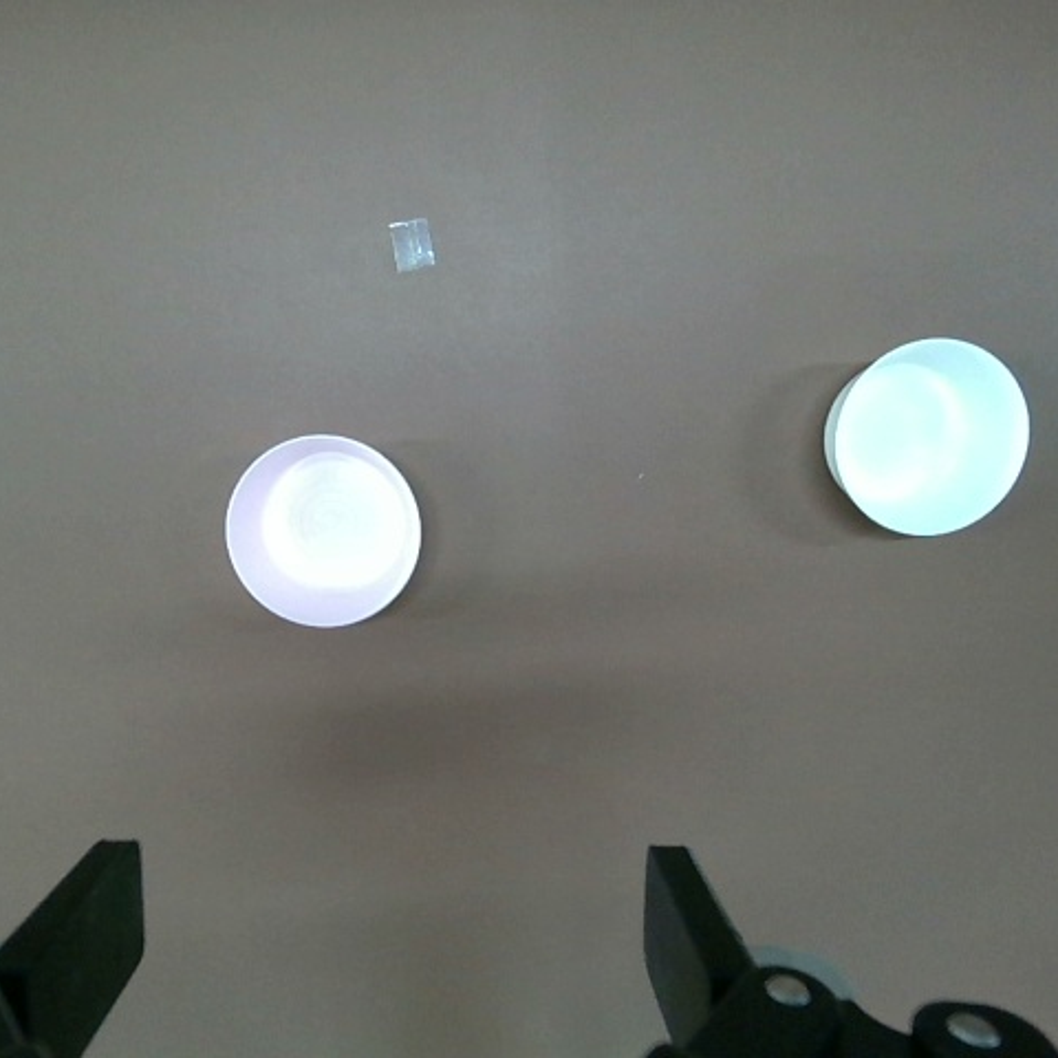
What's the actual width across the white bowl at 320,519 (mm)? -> ~124 mm.
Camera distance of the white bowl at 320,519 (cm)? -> ~56.6 cm.
